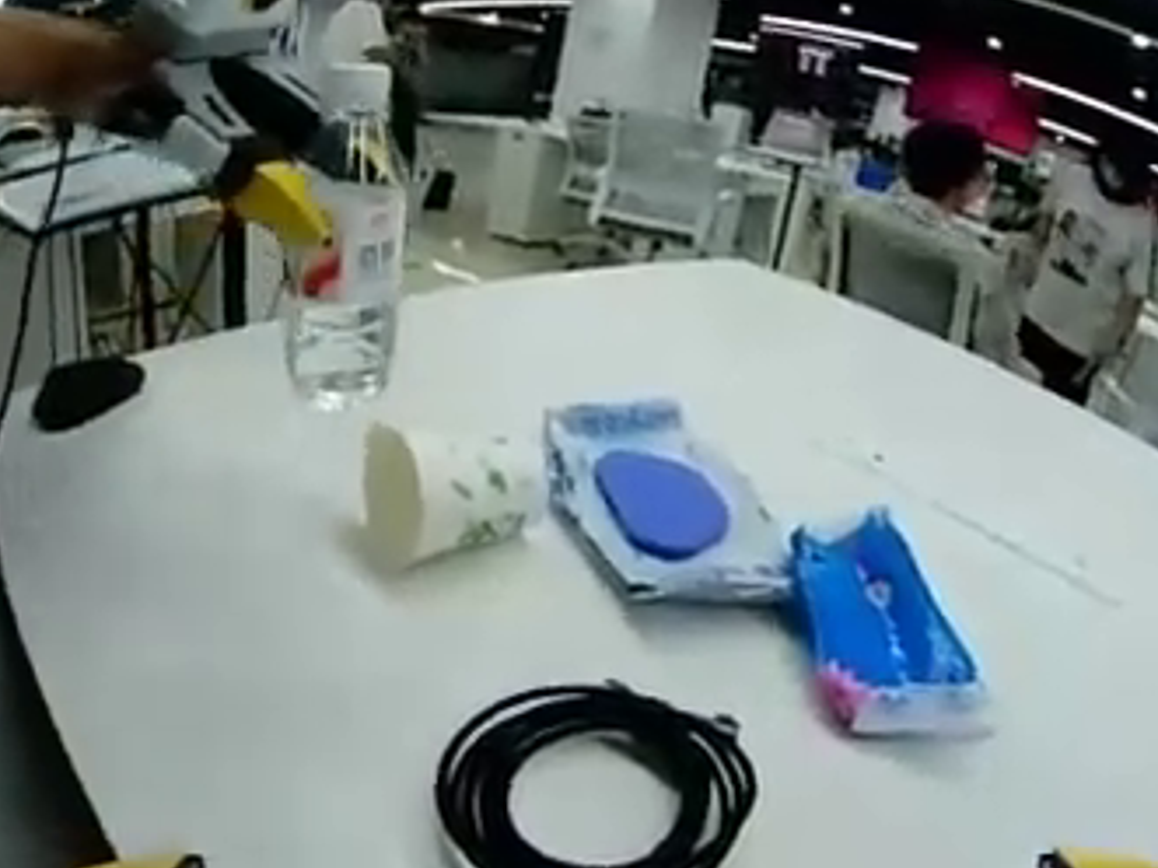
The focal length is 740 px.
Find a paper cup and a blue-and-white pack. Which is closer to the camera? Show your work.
Paper cup: at (439, 491), depth ~ 35.3 cm
Blue-and-white pack: at (669, 491), depth ~ 46.6 cm
Compare the depths: 35.3 < 46.6
Closer: paper cup
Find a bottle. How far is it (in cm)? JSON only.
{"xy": [344, 281], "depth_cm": 31.0}
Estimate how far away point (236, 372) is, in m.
0.545
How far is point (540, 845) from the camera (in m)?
0.257
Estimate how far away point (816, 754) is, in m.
0.318
